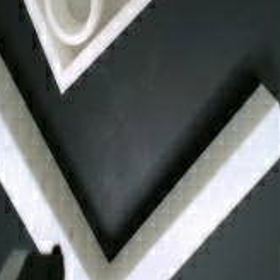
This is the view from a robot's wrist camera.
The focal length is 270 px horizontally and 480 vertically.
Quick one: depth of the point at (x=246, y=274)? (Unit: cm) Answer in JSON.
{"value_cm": 23.2}
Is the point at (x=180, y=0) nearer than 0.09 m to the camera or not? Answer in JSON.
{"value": false}
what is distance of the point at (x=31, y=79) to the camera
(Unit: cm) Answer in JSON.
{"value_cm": 20.8}
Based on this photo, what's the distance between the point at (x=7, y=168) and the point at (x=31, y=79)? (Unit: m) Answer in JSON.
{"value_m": 0.041}
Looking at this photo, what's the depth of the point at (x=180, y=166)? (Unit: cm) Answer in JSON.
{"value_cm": 21.6}
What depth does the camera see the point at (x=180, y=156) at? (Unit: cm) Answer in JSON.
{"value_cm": 21.4}
